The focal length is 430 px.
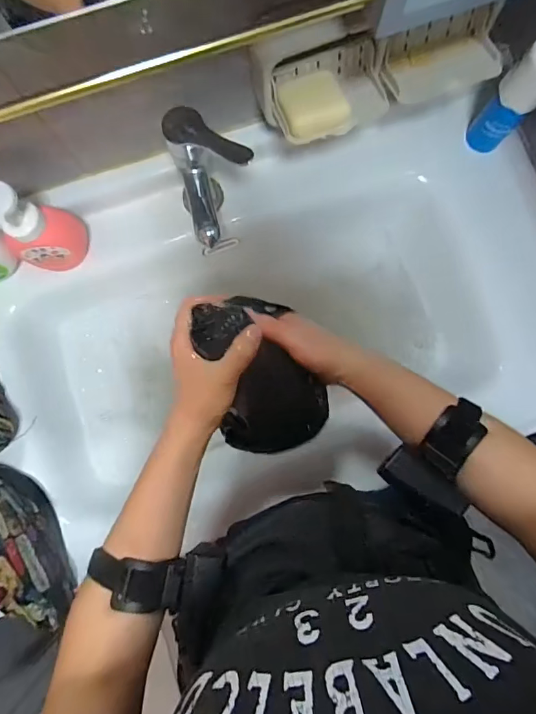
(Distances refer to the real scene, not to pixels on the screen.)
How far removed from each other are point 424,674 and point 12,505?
0.475 meters

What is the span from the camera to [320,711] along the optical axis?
0.215m

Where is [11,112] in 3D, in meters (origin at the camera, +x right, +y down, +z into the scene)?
(-0.194, -0.185, 0.309)

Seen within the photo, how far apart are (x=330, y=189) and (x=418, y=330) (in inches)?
10.02

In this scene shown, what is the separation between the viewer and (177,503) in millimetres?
368

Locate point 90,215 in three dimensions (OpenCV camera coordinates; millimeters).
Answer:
(-252, -203, 589)

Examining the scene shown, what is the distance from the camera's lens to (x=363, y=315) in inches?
27.27

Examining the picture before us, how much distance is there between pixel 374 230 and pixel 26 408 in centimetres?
56.8

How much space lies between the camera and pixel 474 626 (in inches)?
9.23

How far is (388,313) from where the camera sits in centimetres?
68.7

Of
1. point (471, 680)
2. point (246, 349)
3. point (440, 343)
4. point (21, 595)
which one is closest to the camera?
point (471, 680)

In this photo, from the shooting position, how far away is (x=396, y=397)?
0.390 m

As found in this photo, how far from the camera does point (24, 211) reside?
47.5 cm

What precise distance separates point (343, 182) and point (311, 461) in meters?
0.409

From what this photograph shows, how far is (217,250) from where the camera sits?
628 mm

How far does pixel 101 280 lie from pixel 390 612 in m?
0.549

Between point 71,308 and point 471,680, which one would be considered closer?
point 471,680

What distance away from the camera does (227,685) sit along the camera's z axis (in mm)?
239

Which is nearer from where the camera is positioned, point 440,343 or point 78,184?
point 78,184

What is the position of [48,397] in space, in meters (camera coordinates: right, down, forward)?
(-0.314, 0.053, 0.606)

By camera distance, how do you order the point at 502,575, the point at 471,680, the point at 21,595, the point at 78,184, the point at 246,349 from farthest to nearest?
the point at 78,184, the point at 21,595, the point at 502,575, the point at 246,349, the point at 471,680

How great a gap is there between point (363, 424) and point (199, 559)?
265mm
